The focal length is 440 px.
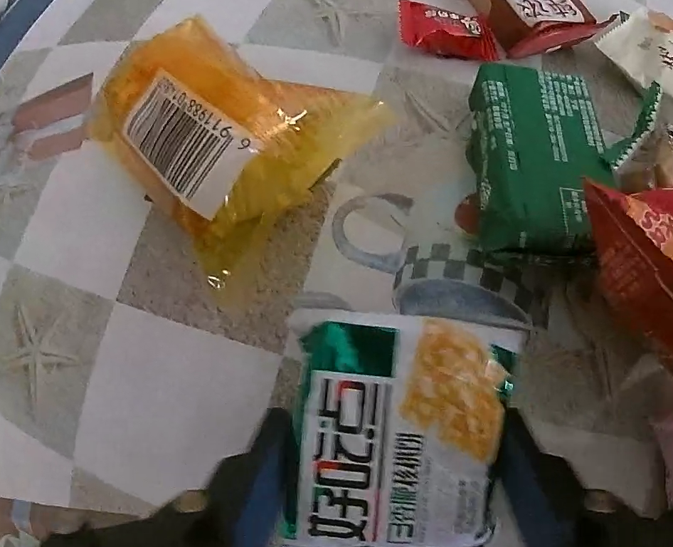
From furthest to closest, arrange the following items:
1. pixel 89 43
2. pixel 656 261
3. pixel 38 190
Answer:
pixel 89 43 → pixel 38 190 → pixel 656 261

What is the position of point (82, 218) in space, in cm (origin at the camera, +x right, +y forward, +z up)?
(-10.4, 15.6, 2.4)

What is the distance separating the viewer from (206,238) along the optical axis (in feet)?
0.38

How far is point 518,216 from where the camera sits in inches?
4.57

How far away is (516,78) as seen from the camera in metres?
0.13

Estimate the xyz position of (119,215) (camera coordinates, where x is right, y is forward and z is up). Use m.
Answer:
(-0.084, 0.154, 0.023)

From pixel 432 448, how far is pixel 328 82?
14.0cm

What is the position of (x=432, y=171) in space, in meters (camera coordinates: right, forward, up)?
(0.033, 0.150, 0.037)

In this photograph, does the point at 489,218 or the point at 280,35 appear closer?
the point at 489,218

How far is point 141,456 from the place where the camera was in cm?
12.6

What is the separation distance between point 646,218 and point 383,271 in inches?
3.18

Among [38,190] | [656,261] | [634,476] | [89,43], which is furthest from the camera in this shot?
[89,43]

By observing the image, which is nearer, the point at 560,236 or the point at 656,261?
the point at 656,261

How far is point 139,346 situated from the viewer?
0.453ft

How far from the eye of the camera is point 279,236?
14.6 centimetres

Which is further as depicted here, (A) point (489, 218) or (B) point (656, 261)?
(A) point (489, 218)

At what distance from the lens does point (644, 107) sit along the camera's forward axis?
0.432 feet

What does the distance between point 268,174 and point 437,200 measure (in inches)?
2.42

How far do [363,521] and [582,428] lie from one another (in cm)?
7.8

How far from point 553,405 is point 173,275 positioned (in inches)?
5.26

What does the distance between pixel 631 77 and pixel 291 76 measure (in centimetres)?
14.8

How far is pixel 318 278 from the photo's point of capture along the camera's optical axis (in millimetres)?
140

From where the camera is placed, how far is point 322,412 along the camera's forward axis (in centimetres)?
10.2
